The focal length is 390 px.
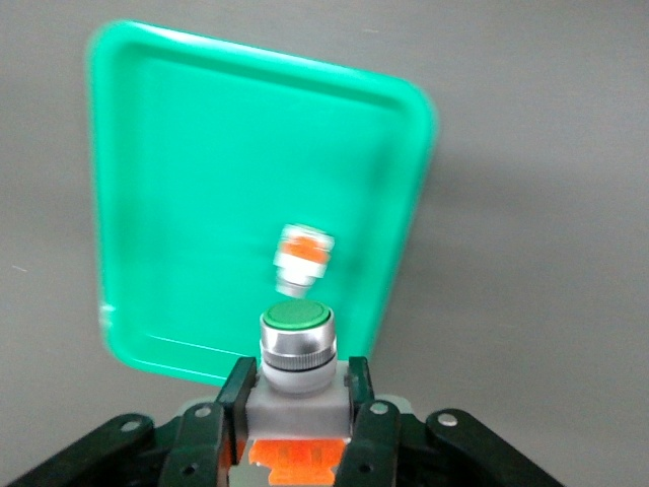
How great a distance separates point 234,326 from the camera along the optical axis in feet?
1.373

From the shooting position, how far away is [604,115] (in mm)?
311

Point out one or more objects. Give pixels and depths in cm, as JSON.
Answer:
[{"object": "green tray", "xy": [203, 152], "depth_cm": 34.3}, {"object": "green cap", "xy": [296, 320], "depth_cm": 14.0}]

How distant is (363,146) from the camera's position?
1.088 ft

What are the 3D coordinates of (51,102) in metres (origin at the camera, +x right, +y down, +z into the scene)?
(-0.236, -0.124, 0.332)

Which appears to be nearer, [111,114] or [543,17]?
[543,17]

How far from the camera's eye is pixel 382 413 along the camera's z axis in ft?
0.375

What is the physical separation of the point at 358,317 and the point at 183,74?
0.851ft

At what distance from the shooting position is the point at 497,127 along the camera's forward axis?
0.320 meters

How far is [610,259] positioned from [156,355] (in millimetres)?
463

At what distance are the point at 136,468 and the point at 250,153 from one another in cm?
27.6

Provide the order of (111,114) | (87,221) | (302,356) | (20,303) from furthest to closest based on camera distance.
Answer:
(20,303) > (87,221) > (111,114) > (302,356)

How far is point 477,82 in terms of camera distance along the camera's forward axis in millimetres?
306

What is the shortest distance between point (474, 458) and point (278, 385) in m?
0.069

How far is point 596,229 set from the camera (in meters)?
0.351

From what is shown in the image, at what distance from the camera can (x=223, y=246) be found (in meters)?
0.380

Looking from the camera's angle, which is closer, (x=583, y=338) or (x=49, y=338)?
(x=583, y=338)

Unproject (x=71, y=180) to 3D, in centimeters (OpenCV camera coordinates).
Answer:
(-23.8, -6.3, 36.1)
